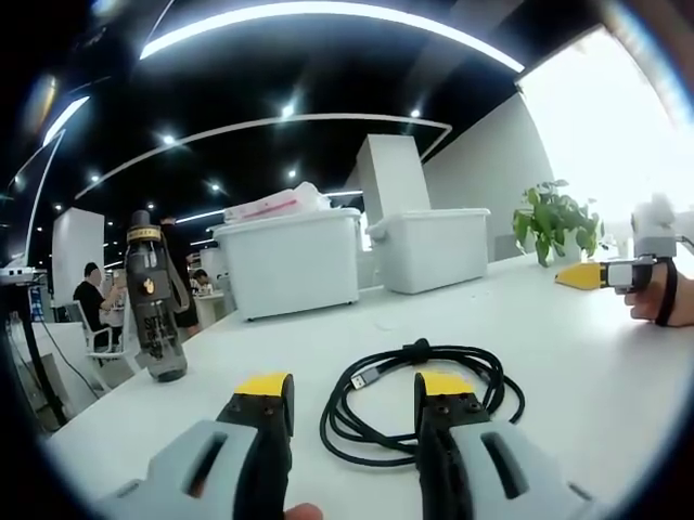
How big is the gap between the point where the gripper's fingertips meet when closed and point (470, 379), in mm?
132

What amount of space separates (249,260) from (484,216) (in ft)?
2.494

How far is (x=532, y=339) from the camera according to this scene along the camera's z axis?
0.202 metres

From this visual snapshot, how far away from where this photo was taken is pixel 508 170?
2.272m

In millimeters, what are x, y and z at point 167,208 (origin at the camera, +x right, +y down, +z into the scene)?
(-4024, -1189, 3577)

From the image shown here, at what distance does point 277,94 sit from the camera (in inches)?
79.62

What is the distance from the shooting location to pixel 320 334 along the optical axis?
0.407 metres

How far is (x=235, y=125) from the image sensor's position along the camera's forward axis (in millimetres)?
2105

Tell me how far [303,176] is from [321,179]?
453mm

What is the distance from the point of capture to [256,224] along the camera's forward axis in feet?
1.844

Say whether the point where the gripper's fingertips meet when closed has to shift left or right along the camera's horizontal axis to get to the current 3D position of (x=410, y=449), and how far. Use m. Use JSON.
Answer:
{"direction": "right", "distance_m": 0.037}

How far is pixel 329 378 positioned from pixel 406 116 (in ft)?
10.828

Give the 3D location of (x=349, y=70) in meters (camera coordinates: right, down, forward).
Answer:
(-0.058, -2.097, 1.828)

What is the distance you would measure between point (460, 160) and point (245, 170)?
3.667 metres

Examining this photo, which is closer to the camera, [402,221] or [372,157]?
[402,221]

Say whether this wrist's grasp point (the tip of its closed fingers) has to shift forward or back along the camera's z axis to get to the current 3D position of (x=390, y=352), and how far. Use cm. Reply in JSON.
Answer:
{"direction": "forward", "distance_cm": 11.4}

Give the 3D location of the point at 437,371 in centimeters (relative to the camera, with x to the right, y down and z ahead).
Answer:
(8.5, 11.0, 20.6)

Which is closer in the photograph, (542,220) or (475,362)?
(475,362)

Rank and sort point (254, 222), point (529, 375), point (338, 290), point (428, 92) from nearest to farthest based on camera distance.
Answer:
point (529, 375)
point (254, 222)
point (338, 290)
point (428, 92)

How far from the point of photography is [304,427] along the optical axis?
0.478ft

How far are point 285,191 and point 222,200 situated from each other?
15.094ft

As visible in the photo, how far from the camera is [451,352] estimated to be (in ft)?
0.677

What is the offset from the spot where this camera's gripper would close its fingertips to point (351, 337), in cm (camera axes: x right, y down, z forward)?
(-0.3, 7.1, 24.2)

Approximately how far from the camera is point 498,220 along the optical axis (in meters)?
2.635

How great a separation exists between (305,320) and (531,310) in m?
0.491

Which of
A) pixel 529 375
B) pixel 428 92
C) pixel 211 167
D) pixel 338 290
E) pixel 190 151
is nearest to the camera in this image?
pixel 529 375

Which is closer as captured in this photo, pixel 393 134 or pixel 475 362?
pixel 475 362
